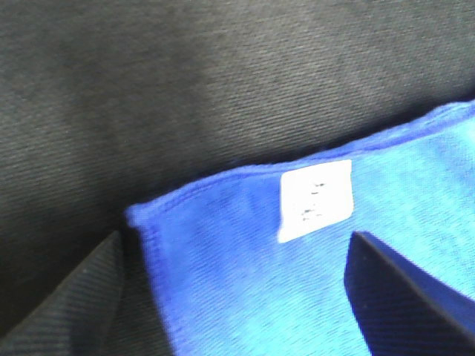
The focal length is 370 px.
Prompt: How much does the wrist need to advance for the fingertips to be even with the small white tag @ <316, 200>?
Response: 24mm.

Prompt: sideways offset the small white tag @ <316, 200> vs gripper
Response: Right 31mm.

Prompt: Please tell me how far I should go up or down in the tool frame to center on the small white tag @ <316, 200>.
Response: Up 9mm.

